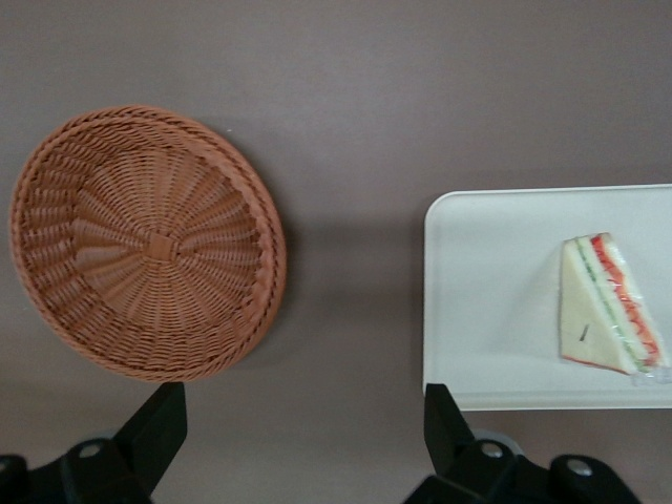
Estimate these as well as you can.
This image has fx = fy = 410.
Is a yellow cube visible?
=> no
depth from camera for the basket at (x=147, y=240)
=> The camera is separated from the basket at (x=147, y=240) by 0.458 m.
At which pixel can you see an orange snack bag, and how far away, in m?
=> I don't see any orange snack bag in this image.
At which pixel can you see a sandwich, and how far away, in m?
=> (x=603, y=311), 0.395 m
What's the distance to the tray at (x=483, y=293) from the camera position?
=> Looking through the camera, the tray at (x=483, y=293) is about 0.462 m away.
